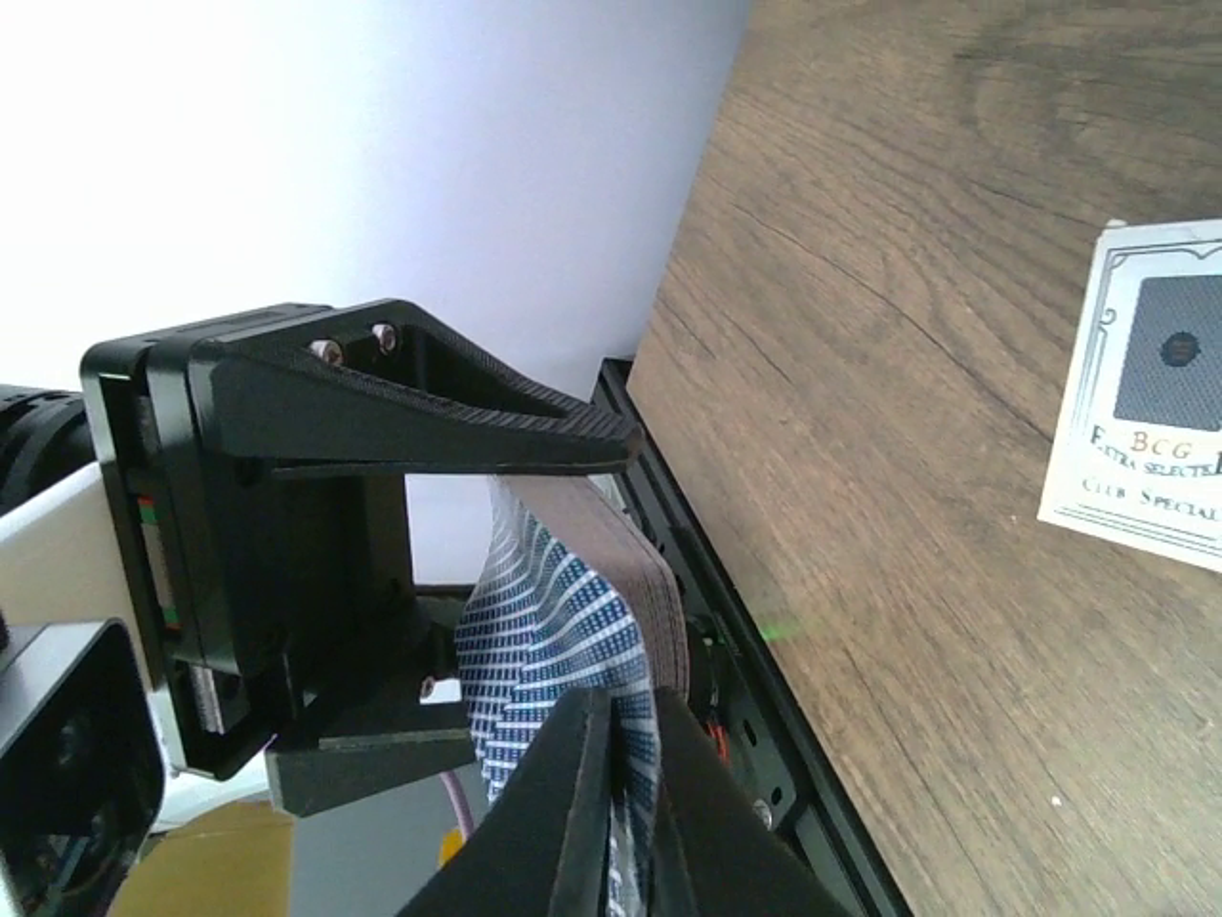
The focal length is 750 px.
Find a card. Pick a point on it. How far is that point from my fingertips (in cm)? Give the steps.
Where the fingertips would meet: pixel (619, 727), depth ≈ 9.5 cm
Card: pixel (1135, 467), depth ≈ 20.7 cm
Ahead = object depth - fingertip depth = 20.7 - 9.5 = 11.2 cm
Right of the fingertips ≈ 14.7 cm
Down from the fingertips ≈ -3.2 cm
Distance = √(ahead² + right² + down²) = √(11.2² + 14.7² + (-3.2)²) = 18.8 cm
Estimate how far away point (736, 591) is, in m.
0.435
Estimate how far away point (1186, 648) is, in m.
0.210
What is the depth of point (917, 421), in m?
0.311
